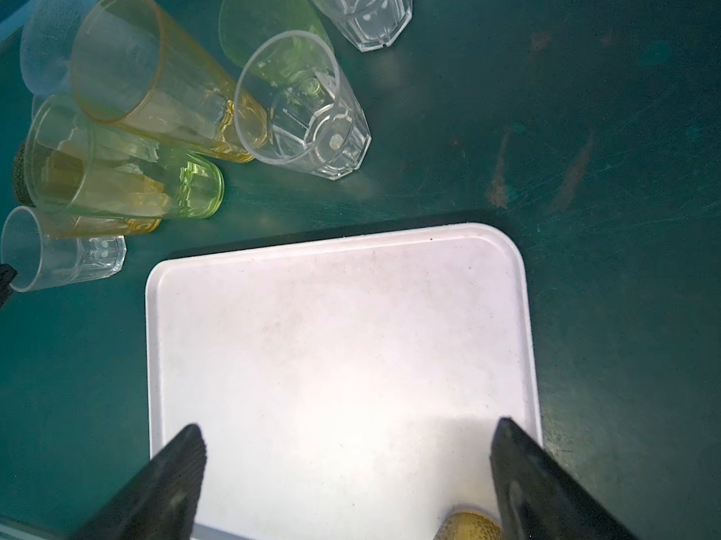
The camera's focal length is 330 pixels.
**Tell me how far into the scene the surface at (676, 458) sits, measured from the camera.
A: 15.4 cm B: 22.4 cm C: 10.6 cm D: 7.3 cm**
B

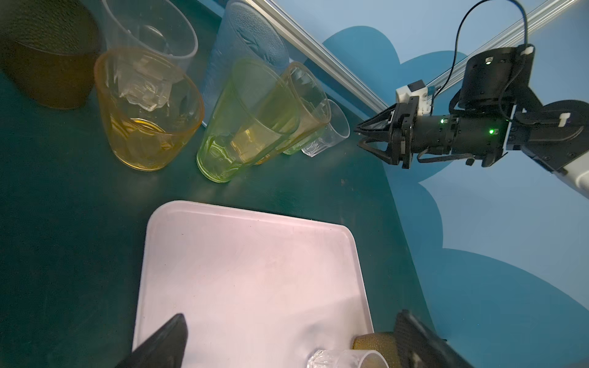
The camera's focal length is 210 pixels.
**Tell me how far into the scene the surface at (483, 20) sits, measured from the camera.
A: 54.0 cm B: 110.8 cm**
A

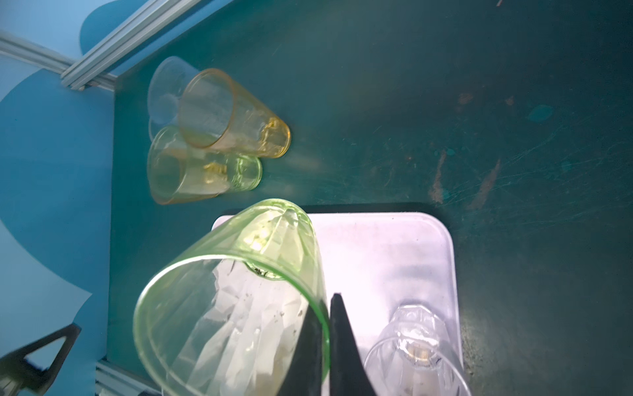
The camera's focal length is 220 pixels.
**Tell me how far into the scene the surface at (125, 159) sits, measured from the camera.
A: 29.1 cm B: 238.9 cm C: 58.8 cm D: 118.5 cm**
C

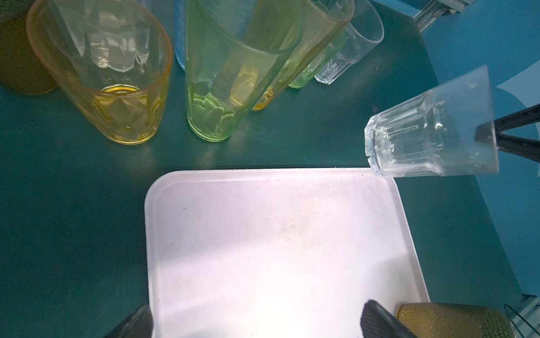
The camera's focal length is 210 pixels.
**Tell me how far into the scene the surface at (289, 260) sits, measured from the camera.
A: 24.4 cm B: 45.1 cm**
A

